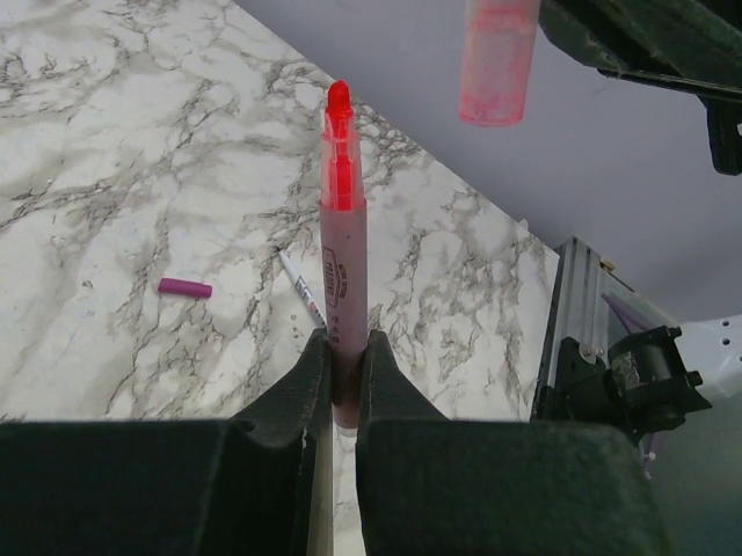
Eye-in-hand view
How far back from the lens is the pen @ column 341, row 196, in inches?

Approximately 3.9 inches

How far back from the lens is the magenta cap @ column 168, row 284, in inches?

Approximately 14.6 inches

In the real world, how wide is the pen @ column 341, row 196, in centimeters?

Approximately 1.0 centimeters

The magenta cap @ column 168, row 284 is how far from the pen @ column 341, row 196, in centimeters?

Approximately 31.8 centimeters

